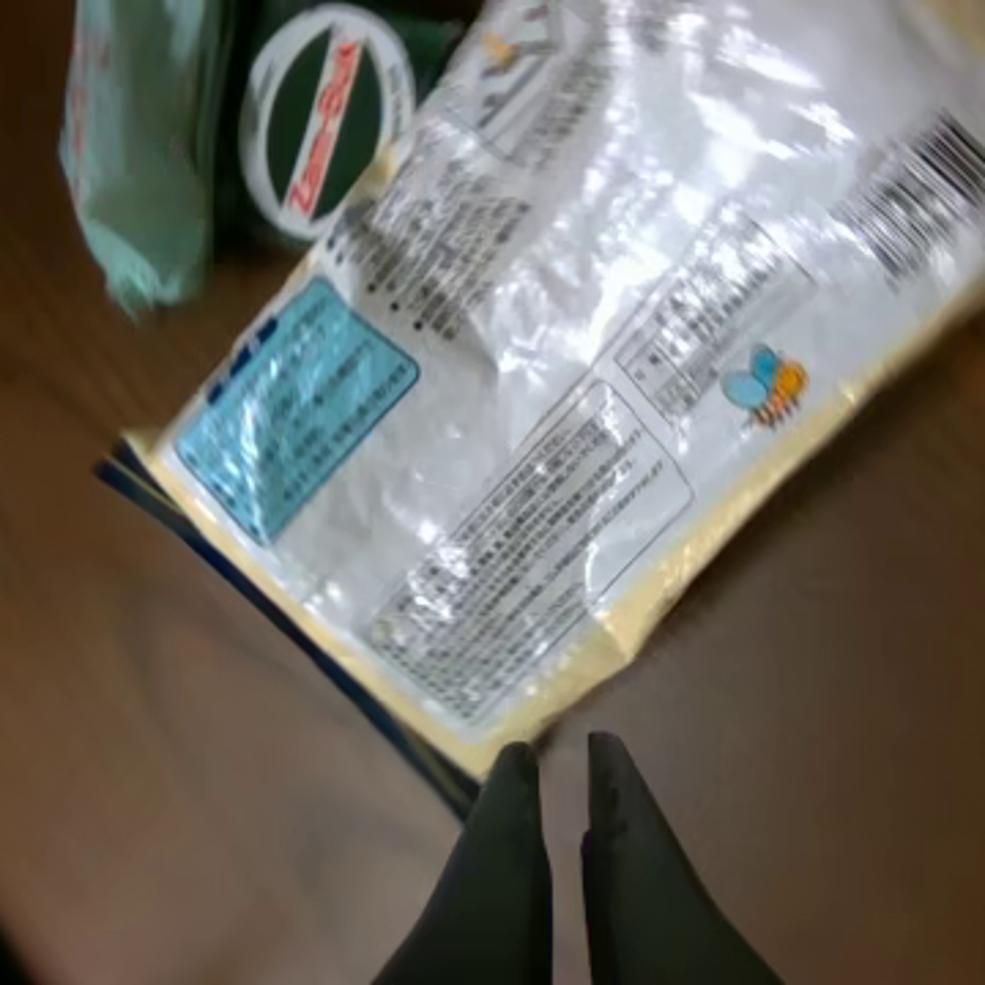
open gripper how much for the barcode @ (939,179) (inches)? 0.6
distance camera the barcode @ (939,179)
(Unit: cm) 15.1
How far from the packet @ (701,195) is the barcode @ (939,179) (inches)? 1.6
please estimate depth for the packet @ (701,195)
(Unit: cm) 16.3
